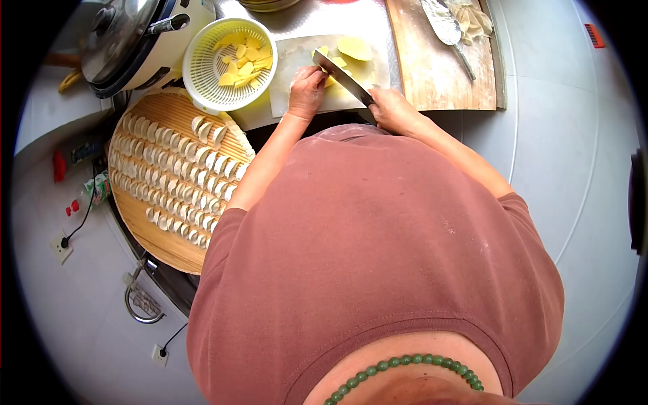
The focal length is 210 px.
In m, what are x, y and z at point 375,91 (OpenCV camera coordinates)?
(0.088, -0.192, 0.316)

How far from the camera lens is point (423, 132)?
286mm

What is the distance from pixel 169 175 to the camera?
1.546 feet

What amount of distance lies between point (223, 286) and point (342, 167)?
170 mm

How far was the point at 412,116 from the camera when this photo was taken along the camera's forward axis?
0.29m

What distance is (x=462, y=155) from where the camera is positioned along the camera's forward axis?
27.6 cm

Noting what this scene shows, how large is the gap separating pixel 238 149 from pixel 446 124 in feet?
2.77

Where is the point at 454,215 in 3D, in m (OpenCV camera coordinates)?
(0.112, 0.011, 0.154)

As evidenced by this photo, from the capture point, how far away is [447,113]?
73.5 cm

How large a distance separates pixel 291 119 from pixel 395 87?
276 millimetres

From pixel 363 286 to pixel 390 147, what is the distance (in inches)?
6.18

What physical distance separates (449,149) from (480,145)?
51.6cm

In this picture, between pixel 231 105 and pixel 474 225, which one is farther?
pixel 231 105

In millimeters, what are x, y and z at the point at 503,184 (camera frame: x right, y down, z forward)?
(296, -29, 246)

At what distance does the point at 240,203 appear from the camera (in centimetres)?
31.1

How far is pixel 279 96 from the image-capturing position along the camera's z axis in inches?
17.21

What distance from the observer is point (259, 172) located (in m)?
0.34

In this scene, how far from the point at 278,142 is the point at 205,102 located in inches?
8.16

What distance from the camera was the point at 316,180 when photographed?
0.680ft
